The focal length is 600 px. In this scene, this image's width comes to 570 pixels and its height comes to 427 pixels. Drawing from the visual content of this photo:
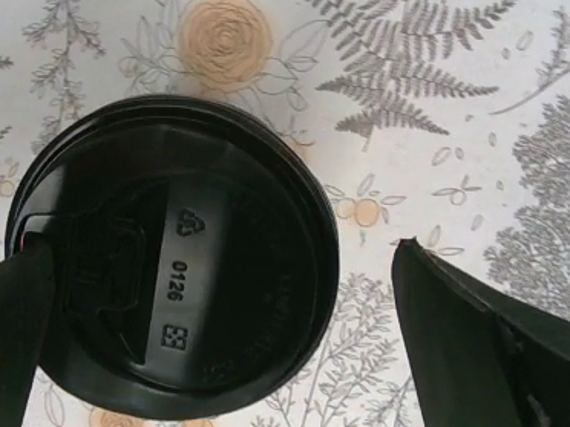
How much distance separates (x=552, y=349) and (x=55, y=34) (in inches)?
8.94

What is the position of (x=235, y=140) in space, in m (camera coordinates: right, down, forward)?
(-0.012, -0.018, 0.143)

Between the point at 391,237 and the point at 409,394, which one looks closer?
the point at 391,237

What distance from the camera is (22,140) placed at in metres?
0.254

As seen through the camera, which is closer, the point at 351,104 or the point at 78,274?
the point at 78,274

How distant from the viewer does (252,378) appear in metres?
0.158

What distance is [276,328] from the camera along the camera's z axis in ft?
0.509

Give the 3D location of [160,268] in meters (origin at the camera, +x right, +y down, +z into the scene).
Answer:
(-0.031, 0.013, 0.147)

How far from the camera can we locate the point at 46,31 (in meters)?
0.244

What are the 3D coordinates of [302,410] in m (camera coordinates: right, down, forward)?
(0.008, 0.096, 0.300)

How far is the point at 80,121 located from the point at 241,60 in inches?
4.78

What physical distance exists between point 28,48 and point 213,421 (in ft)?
0.639

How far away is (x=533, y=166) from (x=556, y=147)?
0.013m

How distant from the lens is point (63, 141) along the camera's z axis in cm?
14.4

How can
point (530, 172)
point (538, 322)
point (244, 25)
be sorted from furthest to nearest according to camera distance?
point (530, 172), point (244, 25), point (538, 322)

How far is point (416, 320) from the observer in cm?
13.7

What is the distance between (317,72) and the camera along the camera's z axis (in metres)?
0.259

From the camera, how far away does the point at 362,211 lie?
0.277 metres

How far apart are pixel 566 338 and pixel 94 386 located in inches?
4.40

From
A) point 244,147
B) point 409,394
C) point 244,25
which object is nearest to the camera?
point 244,147

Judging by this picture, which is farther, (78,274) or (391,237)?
(391,237)

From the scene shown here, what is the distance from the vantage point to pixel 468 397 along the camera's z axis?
4.28 inches
